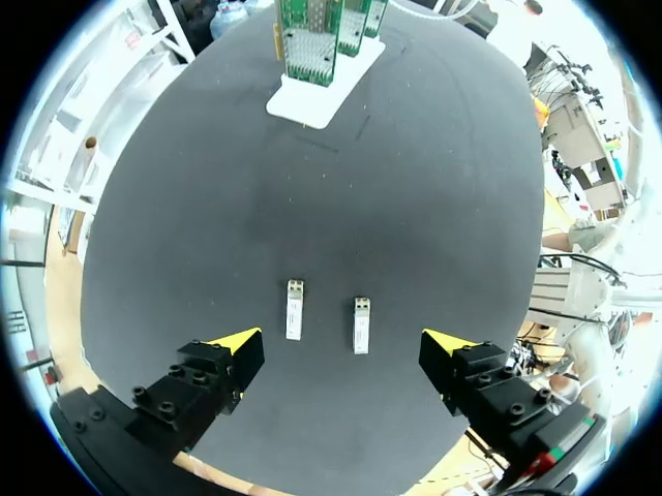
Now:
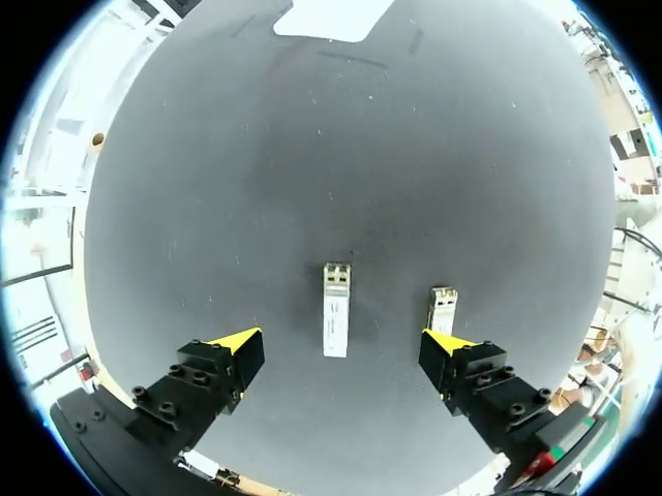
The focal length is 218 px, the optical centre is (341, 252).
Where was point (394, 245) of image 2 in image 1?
[331, 272]
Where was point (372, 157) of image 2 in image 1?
[320, 218]
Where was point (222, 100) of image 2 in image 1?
[227, 163]
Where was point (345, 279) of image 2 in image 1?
[300, 290]
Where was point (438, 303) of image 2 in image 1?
[358, 308]
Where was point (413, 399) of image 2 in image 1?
[350, 381]
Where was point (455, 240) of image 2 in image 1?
[371, 269]
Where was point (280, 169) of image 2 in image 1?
[264, 222]
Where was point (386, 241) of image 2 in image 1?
[326, 269]
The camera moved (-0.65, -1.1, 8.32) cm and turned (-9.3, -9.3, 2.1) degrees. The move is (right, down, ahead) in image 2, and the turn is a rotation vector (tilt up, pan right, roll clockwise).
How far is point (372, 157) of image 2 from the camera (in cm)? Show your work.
In image 1: (320, 218)
Lens distortion: too large to triangulate
Depth by eye ≈ 11.8 cm
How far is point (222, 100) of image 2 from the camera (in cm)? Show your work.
In image 1: (227, 163)
Lens distortion: too large to triangulate
Depth by eye ≈ 11.7 cm
